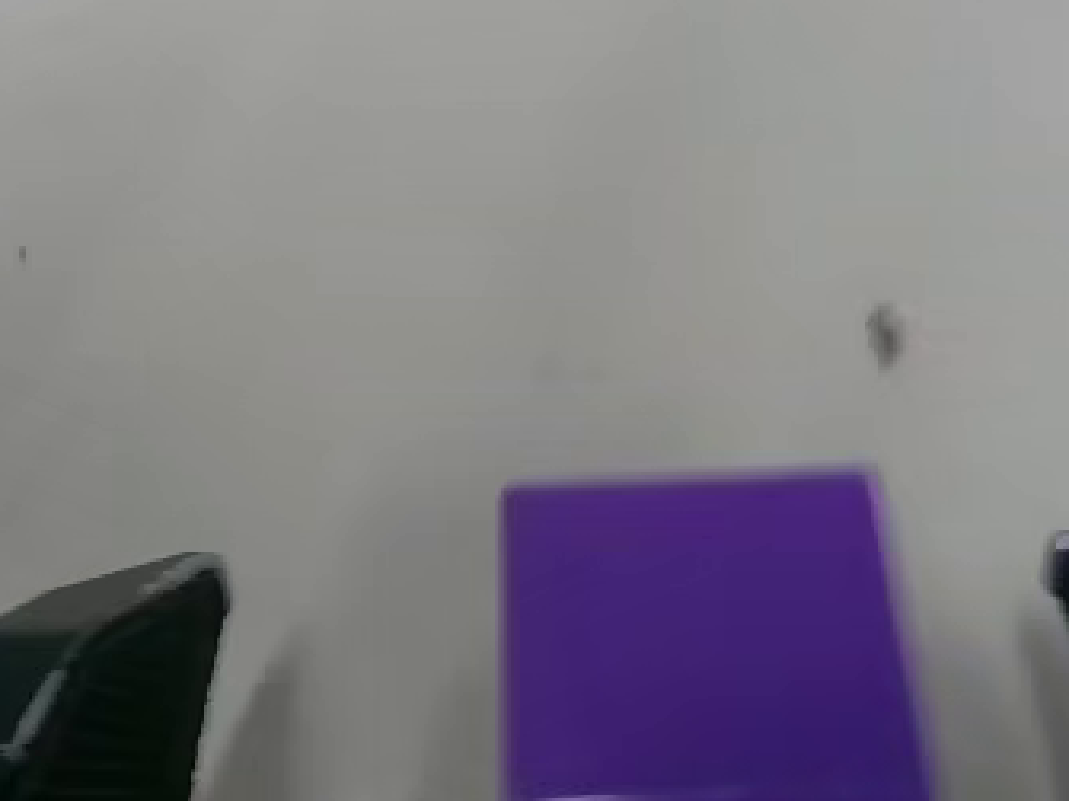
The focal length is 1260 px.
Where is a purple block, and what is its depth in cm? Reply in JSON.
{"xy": [703, 694], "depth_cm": 8.6}
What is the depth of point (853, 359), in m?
0.138
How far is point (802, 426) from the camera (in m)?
0.133
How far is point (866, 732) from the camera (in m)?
0.083
